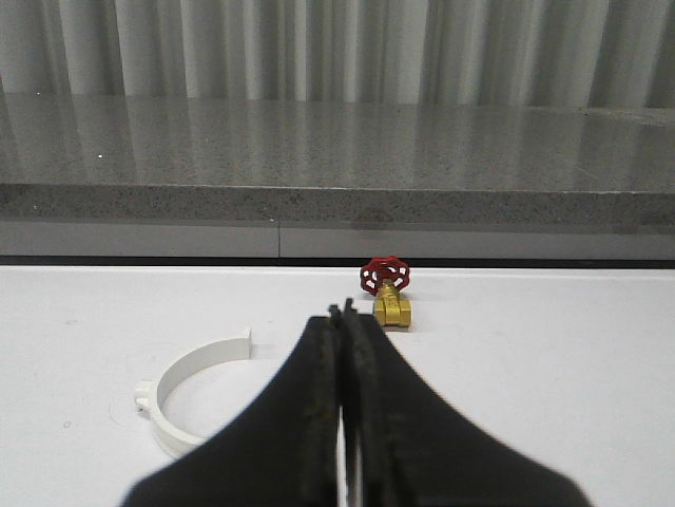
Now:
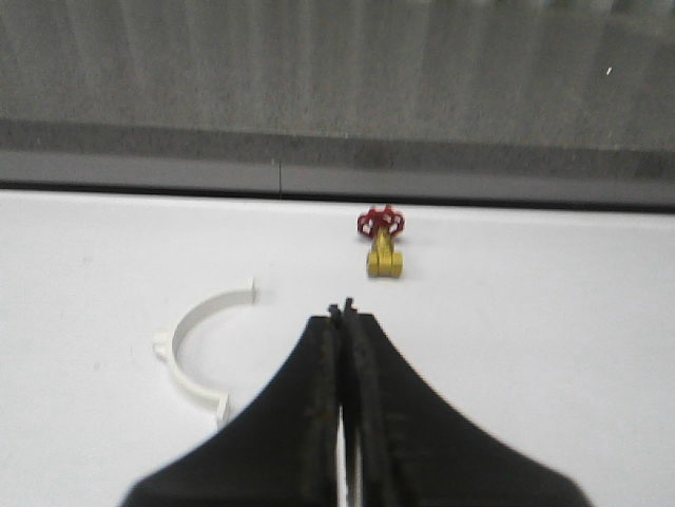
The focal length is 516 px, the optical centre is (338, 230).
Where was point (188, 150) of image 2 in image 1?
[185, 213]
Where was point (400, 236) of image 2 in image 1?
[406, 291]
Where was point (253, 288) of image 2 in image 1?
[250, 341]
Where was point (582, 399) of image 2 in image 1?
[631, 441]
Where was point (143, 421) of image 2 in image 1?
[117, 479]
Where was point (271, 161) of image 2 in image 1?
[270, 219]
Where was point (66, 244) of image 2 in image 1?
[50, 308]
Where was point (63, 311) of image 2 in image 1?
[38, 369]
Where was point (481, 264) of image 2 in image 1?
[495, 315]
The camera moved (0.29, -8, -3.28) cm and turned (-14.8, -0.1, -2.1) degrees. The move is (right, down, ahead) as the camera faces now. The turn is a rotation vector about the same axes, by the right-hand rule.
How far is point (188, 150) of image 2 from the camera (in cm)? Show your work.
Match in image 1: (185, 213)
Lens distortion: small
Corrected for the turn = (185, 213) rotated by (14.8, 0.1, 2.1) degrees = (182, 69)
Parallax in y = 69 - 150 = -81 px
Pixels from centre = 69 - 230 = -161 px
Depth = (focal length * move down - pixels from centre * move ahead) / parallax = (516 * (-8) - (-161) * (-3.28)) / (-81) = (-4128 - 528.08) / (-81) = -4656.08 / (-81) = 57.5 cm
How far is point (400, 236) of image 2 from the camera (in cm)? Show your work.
Match in image 1: (406, 291)
Lens distortion: small
Corrected for the turn = (406, 291) rotated by (14.8, 0.1, 2.1) degrees = (407, 159)
Parallax in y = 159 - 236 = -77 px
Pixels from centre = 159 - 230 = -71 px
Depth = (focal length * move down - pixels from centre * move ahead) / parallax = (516 * (-8) - (-71) * (-3.28)) / (-77) = (-4128 - 232.88) / (-77) = -4360.88 / (-77) = 56.6 cm
